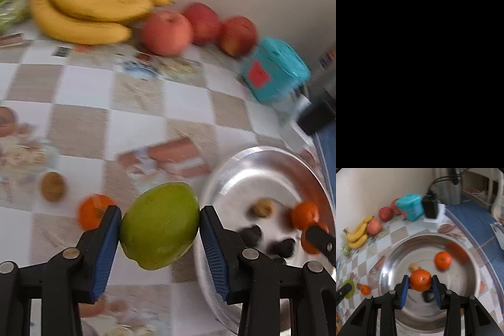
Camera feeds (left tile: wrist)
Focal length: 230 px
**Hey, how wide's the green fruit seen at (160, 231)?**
about 1.8 inches

